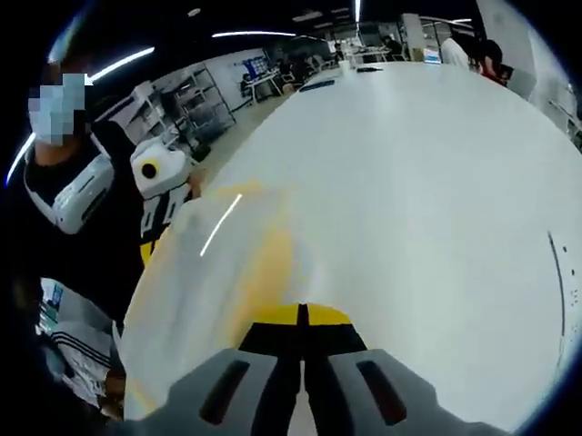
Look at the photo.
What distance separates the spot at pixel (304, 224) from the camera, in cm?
22.1
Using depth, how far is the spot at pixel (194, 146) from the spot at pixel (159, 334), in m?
4.183
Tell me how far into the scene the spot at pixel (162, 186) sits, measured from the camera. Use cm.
20.3
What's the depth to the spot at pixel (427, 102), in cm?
34.3
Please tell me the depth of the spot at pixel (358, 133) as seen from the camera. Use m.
0.321
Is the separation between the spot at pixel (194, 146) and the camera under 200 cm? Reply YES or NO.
NO.
